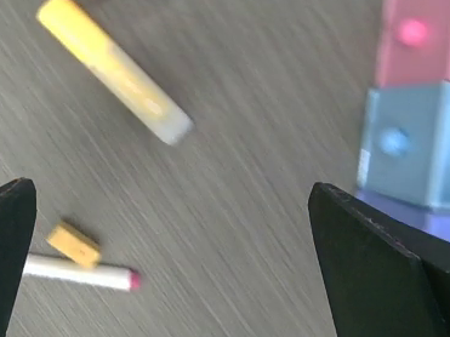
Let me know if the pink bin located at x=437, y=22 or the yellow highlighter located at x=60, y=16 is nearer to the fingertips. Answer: The jaws are nearer to one of the pink bin located at x=437, y=22 and the yellow highlighter located at x=60, y=16, namely the yellow highlighter.
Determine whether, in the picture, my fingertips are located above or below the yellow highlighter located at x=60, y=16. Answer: In the picture, the fingertips are below the yellow highlighter located at x=60, y=16.
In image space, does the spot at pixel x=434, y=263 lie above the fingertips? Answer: No.
